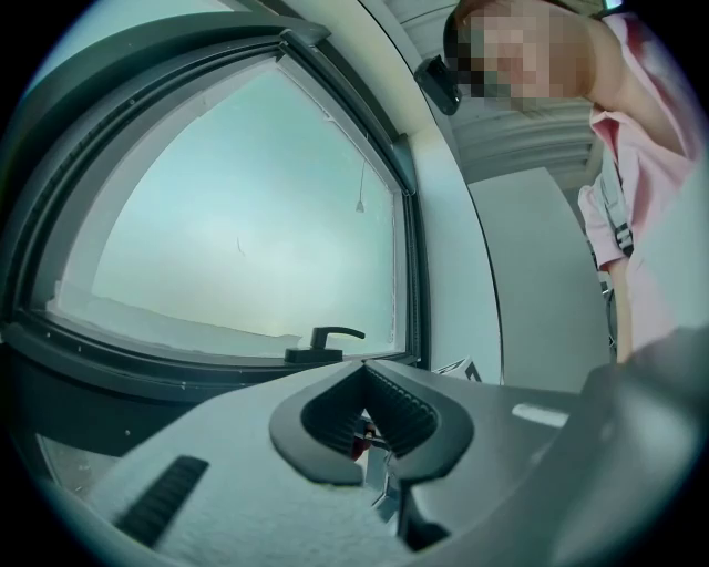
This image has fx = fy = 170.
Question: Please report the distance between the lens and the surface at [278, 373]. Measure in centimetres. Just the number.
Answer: 18.3

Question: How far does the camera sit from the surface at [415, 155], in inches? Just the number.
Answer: 36.1

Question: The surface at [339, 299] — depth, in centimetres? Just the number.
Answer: 38.5

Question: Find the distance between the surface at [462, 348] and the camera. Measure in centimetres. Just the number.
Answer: 52.8

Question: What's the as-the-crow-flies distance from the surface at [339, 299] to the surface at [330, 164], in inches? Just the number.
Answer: 14.9

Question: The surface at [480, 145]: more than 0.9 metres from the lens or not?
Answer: yes

